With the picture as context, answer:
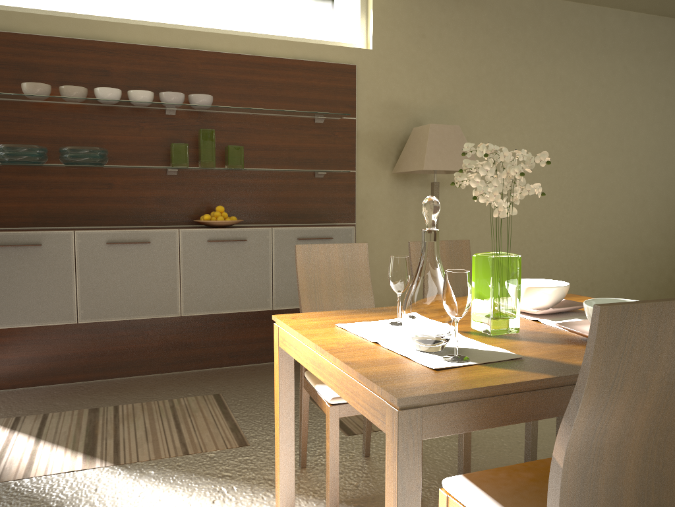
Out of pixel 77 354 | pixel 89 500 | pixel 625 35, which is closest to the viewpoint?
pixel 89 500

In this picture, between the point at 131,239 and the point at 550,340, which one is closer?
the point at 550,340

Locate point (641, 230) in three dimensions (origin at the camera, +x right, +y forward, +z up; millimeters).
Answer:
(2999, 5763, 224)

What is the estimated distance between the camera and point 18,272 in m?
3.44

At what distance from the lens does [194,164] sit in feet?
13.4

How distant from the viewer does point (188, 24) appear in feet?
13.6

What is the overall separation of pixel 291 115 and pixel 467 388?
3.26 metres

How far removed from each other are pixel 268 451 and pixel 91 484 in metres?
0.79

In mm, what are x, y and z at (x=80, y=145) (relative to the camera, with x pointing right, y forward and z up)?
(-1677, 3819, 704)

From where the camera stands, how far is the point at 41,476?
258cm

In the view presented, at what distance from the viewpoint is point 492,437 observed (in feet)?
9.89

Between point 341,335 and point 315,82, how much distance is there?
9.75 ft

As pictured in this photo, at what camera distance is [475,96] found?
4.94m

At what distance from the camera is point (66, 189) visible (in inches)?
150

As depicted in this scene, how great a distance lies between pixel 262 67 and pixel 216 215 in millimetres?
1158

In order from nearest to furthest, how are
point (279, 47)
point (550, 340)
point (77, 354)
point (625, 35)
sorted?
point (550, 340)
point (77, 354)
point (279, 47)
point (625, 35)

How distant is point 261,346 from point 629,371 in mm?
3474

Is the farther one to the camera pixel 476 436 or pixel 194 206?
pixel 194 206

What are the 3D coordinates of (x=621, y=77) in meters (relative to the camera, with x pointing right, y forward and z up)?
(2.68, 5.51, 1.66)

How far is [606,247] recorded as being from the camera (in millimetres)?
5613

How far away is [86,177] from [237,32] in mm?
1512

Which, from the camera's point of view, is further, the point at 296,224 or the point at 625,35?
the point at 625,35

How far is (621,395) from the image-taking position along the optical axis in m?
1.15
